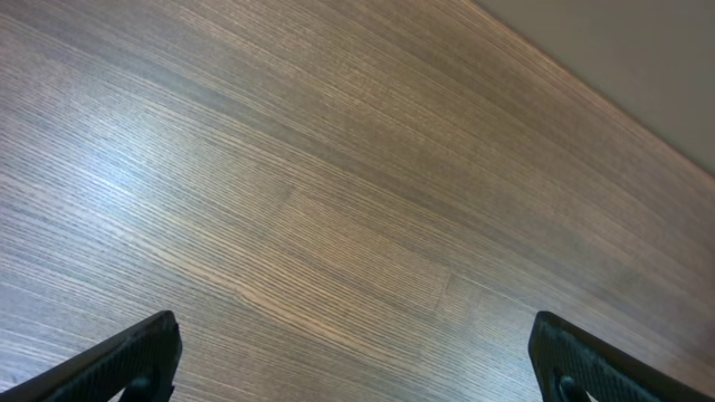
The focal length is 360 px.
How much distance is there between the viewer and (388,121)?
34.3 centimetres

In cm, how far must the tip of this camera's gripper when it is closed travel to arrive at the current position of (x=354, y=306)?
21.6

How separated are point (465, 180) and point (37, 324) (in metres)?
0.355

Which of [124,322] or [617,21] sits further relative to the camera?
[617,21]

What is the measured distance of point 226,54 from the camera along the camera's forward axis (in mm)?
307

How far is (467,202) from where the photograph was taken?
1.161ft

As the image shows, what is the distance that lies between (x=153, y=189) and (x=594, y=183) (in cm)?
44.6

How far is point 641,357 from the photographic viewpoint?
388mm

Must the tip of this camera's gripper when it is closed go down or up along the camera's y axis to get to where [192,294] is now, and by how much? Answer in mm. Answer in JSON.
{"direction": "down", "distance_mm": 35}

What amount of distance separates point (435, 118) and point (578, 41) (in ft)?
0.614

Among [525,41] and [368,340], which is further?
[525,41]

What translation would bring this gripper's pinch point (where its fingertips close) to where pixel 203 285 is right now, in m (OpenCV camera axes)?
(-0.115, 0.029, 0.177)

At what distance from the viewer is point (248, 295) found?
281 millimetres

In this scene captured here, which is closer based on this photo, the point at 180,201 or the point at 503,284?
the point at 180,201

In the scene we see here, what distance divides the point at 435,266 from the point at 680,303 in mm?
325

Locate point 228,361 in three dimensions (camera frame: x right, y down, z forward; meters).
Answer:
(-0.097, 0.119, 0.269)

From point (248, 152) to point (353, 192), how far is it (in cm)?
9.5

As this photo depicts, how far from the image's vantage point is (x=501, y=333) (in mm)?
342

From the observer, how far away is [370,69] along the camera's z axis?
346 mm

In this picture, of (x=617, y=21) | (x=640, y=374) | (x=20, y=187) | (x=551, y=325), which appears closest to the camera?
(x=640, y=374)

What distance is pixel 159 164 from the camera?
0.277 metres

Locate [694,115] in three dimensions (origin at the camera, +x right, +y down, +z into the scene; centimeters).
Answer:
(38.1, -9.8, 40.6)

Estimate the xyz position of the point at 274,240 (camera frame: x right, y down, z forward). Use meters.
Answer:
(-0.068, 0.031, 0.293)

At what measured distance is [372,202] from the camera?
32.4 cm

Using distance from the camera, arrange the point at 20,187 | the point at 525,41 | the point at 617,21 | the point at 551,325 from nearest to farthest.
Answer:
the point at 551,325
the point at 20,187
the point at 617,21
the point at 525,41

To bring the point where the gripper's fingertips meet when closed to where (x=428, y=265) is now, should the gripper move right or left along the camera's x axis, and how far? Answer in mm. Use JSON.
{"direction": "right", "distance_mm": 65}

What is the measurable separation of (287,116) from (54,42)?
179 mm
